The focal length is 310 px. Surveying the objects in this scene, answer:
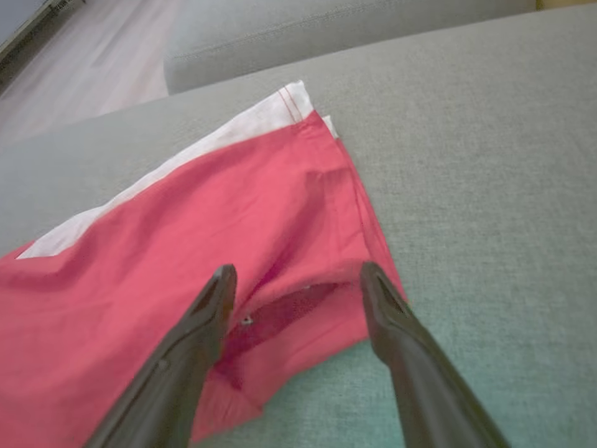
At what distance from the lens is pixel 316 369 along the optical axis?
13.5 cm

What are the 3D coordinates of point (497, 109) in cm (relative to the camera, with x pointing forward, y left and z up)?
(18.8, -11.9, 6.9)

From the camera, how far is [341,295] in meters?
0.134

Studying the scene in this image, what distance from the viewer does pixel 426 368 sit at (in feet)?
0.214

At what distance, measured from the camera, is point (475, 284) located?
135 millimetres

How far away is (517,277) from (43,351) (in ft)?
0.734

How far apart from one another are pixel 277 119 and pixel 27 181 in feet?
0.995

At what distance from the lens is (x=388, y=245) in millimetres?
156

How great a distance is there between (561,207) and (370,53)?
0.626ft

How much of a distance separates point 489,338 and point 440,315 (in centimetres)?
2.0

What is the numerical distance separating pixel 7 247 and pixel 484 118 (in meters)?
0.382

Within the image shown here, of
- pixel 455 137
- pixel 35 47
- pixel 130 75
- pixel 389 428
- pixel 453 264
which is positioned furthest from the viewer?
pixel 35 47

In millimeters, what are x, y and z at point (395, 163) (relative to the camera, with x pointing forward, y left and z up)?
(184, -57, 35)

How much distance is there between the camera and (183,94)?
331mm

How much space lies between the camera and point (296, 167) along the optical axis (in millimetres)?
177

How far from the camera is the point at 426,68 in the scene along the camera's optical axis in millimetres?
231

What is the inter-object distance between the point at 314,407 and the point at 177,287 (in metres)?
0.084

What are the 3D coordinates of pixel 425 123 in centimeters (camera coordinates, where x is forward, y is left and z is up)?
(19.7, -7.9, 6.2)

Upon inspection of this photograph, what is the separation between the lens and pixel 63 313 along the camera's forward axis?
15.5 cm

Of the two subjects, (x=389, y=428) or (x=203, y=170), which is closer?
(x=389, y=428)

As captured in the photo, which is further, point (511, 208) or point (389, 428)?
point (511, 208)

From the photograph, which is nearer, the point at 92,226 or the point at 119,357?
the point at 119,357

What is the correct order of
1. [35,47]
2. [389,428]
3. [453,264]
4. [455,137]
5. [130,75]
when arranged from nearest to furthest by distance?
[389,428] < [453,264] < [455,137] < [130,75] < [35,47]
